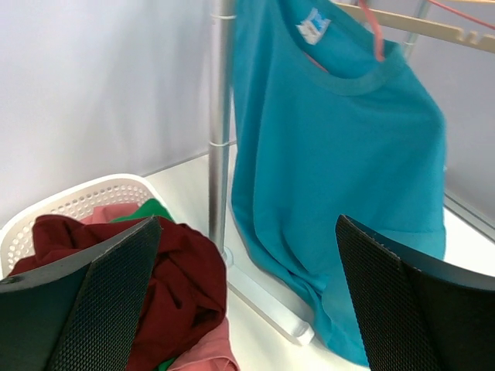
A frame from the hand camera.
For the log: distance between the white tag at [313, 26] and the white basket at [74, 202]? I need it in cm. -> 47 cm.
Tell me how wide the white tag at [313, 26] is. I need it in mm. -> 23 mm.
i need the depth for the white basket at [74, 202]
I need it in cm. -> 51 cm.
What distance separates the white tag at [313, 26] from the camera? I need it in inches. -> 10 in.
